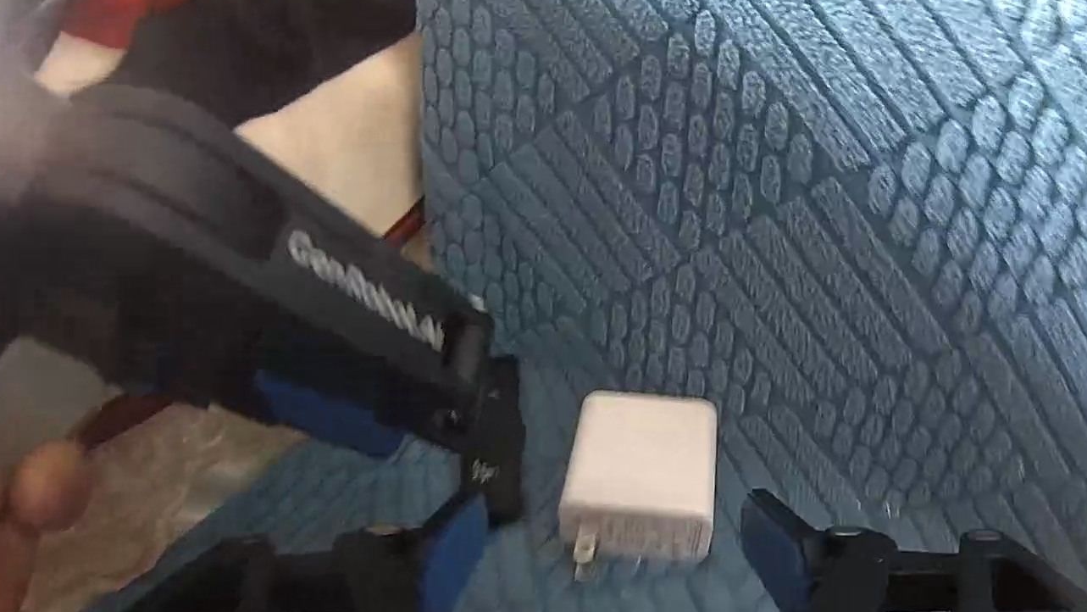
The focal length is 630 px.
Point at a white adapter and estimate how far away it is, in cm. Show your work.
Location: (638, 494)
Edge pixels: (565, 483), (714, 493)
Size in the image = √((714 - 565)² + (493 - 483)²) = 149 px
Physical size ≈ 3.0 cm
Depth = focal length · physical size / size in the image = 630 · 3.0 / 149 = 12.7 cm
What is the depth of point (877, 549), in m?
0.085
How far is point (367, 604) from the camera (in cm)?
6.9
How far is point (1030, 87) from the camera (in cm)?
11.0
